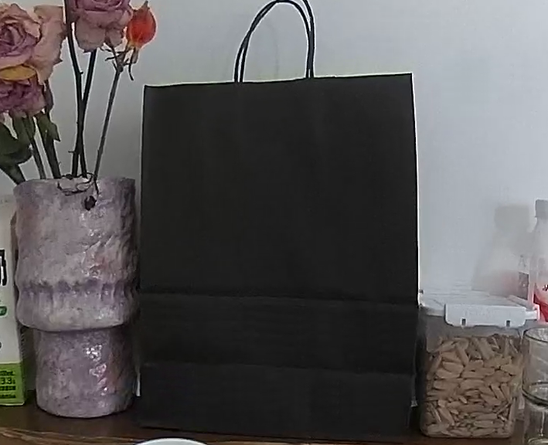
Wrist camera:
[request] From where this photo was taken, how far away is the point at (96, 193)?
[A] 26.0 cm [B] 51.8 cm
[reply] [B]
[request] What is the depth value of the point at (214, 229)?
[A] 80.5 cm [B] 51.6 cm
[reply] [B]
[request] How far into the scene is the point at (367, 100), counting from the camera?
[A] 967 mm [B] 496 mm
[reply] [B]
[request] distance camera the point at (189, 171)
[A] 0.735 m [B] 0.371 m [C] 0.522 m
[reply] [C]
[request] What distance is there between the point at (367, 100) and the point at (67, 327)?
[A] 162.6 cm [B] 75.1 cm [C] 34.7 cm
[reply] [C]
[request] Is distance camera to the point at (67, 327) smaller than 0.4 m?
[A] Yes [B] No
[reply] [B]
